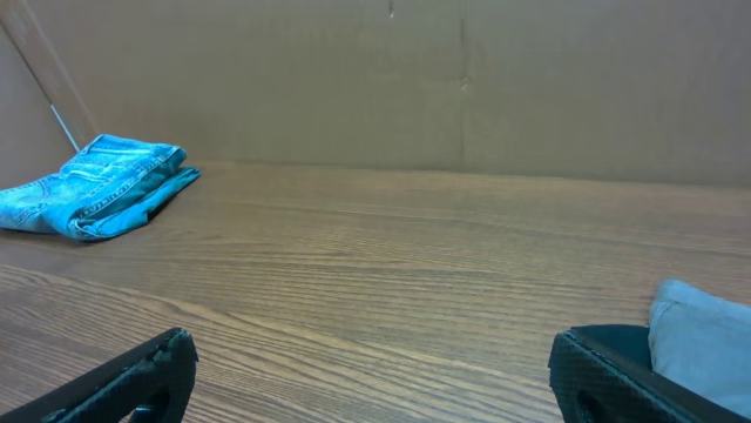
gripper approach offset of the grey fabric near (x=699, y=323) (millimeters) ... 142
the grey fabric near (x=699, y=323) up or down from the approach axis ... down
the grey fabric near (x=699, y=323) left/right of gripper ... right
